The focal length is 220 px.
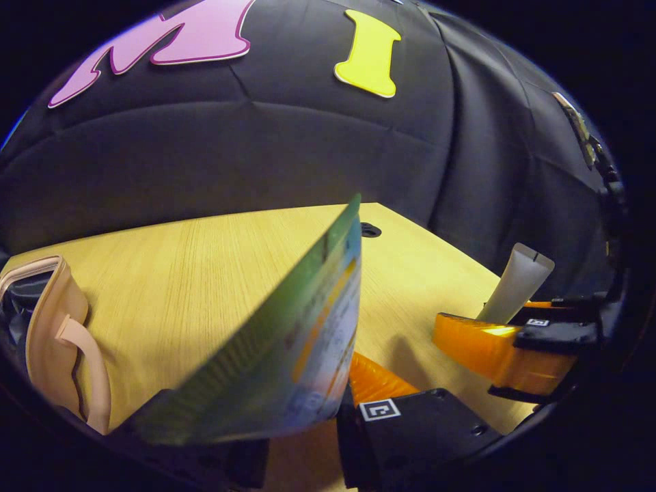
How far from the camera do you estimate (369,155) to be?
405 mm

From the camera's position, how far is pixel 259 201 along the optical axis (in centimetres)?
38.4

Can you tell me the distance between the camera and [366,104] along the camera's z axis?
1.057ft

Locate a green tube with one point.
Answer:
[292,328]

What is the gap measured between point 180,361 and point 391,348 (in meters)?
0.19

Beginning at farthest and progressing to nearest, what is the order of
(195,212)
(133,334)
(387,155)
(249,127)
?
(387,155), (195,212), (249,127), (133,334)

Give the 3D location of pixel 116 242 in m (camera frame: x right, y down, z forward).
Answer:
(-0.376, -0.010, 0.255)

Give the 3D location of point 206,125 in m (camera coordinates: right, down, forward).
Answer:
(-0.173, -0.206, 0.240)

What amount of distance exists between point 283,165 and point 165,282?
282 mm

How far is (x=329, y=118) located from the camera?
0.32 metres

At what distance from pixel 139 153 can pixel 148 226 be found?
0.17 m

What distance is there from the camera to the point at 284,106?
273mm

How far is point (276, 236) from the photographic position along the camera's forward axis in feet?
1.10

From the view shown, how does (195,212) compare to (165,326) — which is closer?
(165,326)

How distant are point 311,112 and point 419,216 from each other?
0.44 meters

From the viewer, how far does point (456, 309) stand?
21.6 centimetres

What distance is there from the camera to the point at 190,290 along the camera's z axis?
0.669 feet

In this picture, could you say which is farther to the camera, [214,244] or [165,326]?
[214,244]
